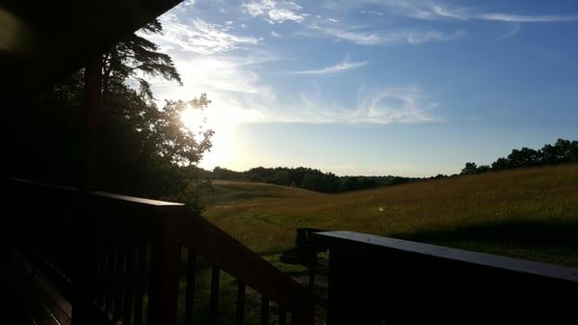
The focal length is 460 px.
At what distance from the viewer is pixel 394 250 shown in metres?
1.44

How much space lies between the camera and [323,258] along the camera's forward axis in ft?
39.7

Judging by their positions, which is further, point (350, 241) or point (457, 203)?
point (457, 203)

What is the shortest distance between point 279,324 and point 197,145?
15342 mm

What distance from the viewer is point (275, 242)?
17.2 metres

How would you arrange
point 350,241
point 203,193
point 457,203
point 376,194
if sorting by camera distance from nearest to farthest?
1. point 350,241
2. point 203,193
3. point 457,203
4. point 376,194

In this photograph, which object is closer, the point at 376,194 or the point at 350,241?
the point at 350,241

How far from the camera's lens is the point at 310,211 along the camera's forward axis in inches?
1101

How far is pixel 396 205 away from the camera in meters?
25.8

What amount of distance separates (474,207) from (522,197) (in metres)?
2.94

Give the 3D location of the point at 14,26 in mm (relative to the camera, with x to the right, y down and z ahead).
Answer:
(-2505, -1241, 4184)

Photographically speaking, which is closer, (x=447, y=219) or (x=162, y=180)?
(x=162, y=180)

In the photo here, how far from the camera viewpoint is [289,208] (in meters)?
31.5

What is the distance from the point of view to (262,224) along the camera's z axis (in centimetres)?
2506

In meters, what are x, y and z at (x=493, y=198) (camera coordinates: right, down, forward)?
(10.58, 1.84, 23.66)

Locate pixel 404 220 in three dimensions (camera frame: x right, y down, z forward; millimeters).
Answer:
(5285, 2654, 21016)

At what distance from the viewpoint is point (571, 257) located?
1233 centimetres

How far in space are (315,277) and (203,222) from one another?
805cm

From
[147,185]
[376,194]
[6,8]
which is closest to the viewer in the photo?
[6,8]

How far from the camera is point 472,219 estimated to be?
64.1ft

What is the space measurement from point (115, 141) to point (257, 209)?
761 inches

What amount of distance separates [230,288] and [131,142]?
308 inches

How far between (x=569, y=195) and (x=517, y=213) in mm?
3531
